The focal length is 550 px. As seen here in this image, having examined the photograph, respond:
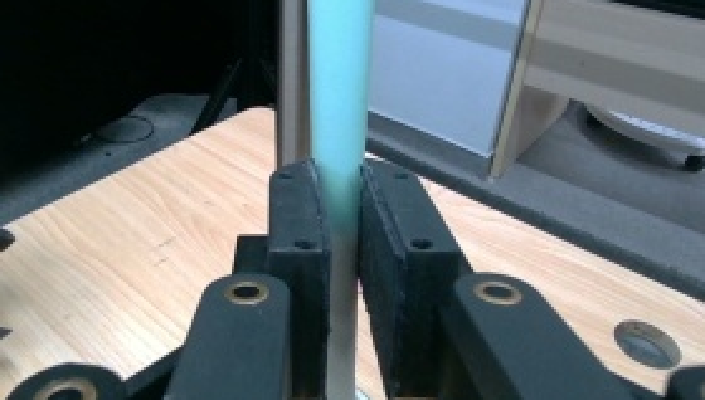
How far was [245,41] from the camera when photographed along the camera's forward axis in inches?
66.70

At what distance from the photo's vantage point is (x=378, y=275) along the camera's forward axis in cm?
9.0

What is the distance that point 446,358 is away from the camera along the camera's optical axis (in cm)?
8.0

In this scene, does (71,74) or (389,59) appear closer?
(71,74)

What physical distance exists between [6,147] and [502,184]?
1.466m

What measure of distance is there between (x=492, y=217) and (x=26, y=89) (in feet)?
4.435

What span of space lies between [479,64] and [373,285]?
5.278 feet

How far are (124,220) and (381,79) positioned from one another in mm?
1375

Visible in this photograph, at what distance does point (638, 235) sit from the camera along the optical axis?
5.235 ft

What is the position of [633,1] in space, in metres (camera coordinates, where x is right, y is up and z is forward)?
(0.501, 0.359, 1.022)

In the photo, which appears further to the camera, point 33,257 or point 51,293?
point 33,257

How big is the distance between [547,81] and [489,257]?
3.675 feet

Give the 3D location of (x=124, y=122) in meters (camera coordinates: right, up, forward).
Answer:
(-0.812, 0.278, 1.864)

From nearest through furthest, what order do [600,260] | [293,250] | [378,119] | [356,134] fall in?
[293,250] < [356,134] < [600,260] < [378,119]

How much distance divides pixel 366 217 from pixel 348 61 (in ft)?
0.089

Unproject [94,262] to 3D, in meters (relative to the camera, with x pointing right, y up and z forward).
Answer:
(-0.254, -0.062, 0.518)

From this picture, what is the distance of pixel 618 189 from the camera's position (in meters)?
1.768

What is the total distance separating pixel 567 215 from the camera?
1650mm

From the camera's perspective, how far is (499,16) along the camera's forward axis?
150.4 centimetres

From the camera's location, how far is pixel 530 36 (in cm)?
149.5

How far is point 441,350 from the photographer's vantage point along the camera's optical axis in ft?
0.267

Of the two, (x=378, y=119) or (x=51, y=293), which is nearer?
(x=51, y=293)

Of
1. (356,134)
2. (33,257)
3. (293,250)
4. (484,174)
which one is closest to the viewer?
(293,250)
